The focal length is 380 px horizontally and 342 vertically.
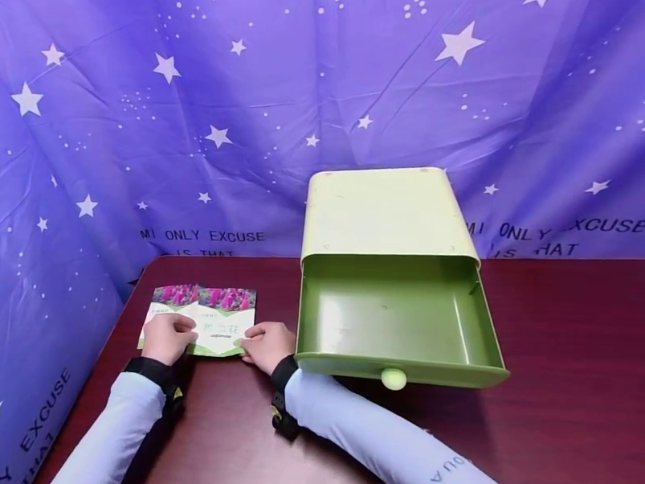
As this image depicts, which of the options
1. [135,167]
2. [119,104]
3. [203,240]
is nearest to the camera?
[119,104]

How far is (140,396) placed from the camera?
1.409ft

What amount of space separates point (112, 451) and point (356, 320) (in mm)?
325

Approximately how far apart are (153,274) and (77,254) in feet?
0.79

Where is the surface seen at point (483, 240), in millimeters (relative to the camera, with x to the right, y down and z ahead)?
(275, -4, 745)

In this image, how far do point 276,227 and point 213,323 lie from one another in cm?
22.9

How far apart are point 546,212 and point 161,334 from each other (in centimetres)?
62.8

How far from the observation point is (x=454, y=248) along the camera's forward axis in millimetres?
468

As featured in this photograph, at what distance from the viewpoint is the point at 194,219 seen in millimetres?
722

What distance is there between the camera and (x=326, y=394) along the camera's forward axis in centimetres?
44.9

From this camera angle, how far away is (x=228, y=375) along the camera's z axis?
571 mm

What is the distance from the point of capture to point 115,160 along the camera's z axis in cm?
61.8

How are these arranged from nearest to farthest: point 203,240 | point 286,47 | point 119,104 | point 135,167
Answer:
point 286,47, point 119,104, point 135,167, point 203,240

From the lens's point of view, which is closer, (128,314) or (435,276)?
(435,276)

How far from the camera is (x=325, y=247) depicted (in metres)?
0.47

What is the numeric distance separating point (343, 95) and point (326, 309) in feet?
1.07

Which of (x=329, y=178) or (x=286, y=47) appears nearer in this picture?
(x=286, y=47)

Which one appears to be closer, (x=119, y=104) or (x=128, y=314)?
(x=119, y=104)

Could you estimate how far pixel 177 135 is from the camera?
59.8cm

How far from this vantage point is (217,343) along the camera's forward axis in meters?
0.59

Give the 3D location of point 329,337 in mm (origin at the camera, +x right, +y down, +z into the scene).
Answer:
(7, 125, 460)

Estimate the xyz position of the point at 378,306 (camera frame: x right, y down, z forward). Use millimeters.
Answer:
(65, 87, 491)

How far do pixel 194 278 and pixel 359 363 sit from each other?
0.46 m
